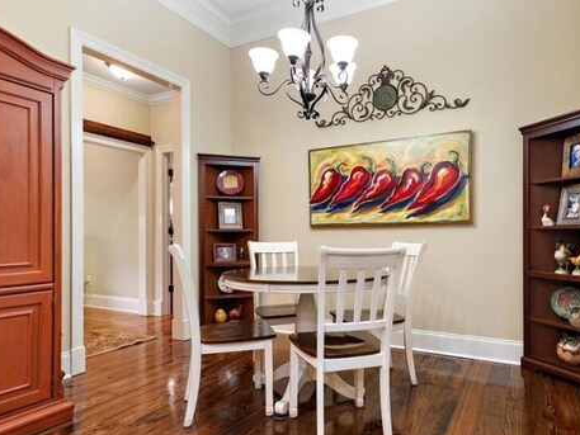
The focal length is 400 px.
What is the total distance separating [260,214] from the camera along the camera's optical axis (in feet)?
14.1

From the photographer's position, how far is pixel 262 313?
2807mm

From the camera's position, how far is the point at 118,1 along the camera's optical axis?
344 cm

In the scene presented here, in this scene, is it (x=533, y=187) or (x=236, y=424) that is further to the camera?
(x=533, y=187)

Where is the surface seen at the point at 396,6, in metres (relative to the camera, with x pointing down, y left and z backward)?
(-1.89, -0.97, -3.55)

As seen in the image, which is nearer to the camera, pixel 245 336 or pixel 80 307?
pixel 245 336

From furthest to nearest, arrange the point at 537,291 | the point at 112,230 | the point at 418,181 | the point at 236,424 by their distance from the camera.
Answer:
the point at 112,230 → the point at 418,181 → the point at 537,291 → the point at 236,424

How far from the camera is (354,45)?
94.0 inches

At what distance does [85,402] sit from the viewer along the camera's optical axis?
2.51 m

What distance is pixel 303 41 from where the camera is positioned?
239cm

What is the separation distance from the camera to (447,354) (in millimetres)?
3159

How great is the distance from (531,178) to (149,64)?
3270 millimetres

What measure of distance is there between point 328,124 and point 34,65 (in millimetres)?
2349

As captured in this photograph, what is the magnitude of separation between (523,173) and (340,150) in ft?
5.28

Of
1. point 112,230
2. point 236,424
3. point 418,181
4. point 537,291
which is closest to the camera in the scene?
point 236,424

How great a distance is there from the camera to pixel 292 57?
236 cm

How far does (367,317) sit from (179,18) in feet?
10.8

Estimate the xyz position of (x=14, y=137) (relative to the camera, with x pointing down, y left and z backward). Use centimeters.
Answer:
(-40, 137, -218)

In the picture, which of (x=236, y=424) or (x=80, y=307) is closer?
(x=236, y=424)

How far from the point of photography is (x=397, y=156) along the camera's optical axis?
3444 millimetres

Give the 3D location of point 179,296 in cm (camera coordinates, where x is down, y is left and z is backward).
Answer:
(76, 104, -392)

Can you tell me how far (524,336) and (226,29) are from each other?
4.15m

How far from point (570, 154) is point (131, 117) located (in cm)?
489
